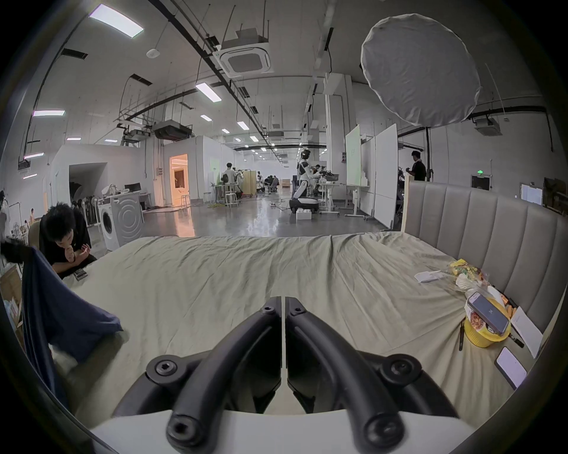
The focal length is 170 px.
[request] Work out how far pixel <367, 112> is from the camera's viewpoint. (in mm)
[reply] about 5558 mm
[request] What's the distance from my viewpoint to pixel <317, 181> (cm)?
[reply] about 436.9 cm
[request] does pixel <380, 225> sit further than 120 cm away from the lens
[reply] yes
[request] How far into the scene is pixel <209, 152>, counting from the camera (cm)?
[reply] about 642.4 cm
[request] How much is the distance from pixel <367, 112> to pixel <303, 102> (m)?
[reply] about 2.834 m
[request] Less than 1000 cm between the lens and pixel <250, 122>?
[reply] yes
